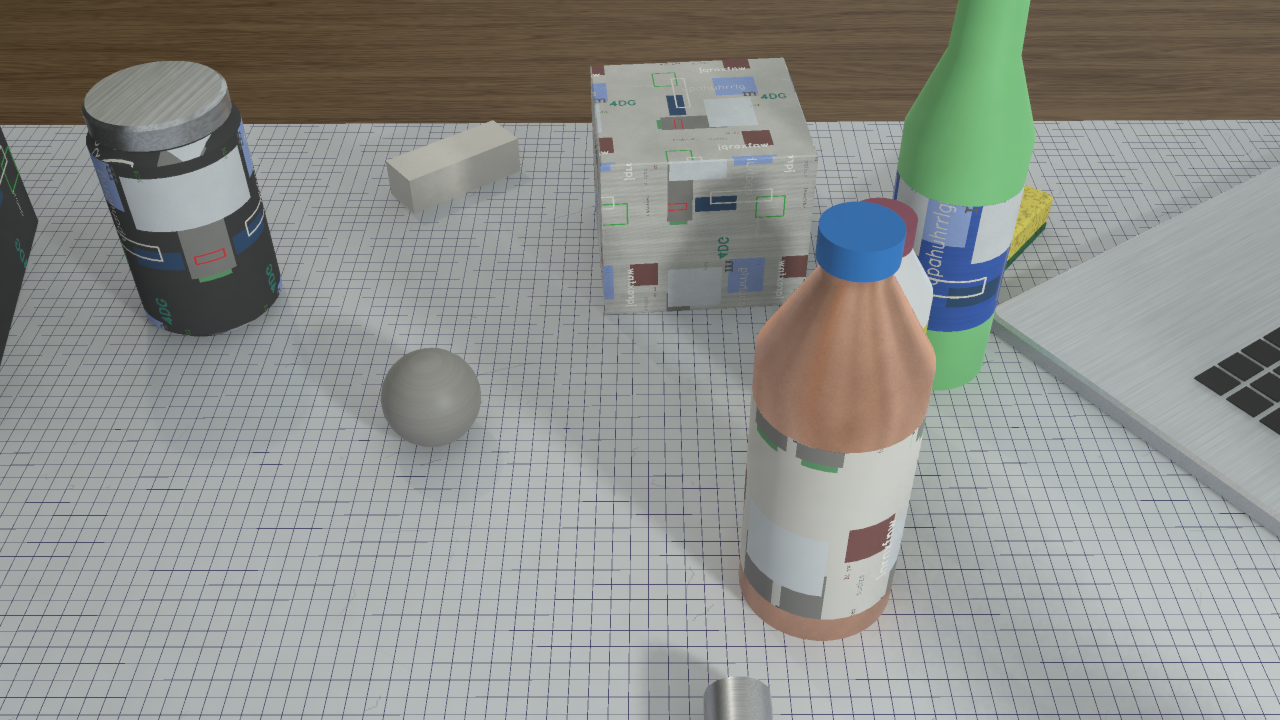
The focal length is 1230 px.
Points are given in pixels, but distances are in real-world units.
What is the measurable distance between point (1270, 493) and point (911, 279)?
19.9 centimetres

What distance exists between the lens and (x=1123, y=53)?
268.3cm

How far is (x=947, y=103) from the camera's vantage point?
0.545m

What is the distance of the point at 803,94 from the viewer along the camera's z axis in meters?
2.557

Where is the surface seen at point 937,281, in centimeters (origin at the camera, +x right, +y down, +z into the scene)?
(14.4, -3.8, 59.4)

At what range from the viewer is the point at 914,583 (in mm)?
545

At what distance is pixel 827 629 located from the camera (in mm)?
517

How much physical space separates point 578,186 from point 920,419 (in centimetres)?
38.5

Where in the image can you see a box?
[700, 184]

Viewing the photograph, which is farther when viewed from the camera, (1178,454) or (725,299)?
(725,299)

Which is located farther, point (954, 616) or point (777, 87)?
point (777, 87)

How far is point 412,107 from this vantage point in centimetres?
252.8

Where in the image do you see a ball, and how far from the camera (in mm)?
(431, 397), 578 mm

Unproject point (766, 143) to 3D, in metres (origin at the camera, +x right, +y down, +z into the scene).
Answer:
(0.066, -0.113, 0.638)

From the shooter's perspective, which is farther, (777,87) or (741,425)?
(777,87)

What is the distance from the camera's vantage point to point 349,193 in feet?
2.566

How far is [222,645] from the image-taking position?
522 mm

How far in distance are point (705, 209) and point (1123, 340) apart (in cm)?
23.2

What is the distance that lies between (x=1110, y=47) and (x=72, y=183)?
8.007 feet
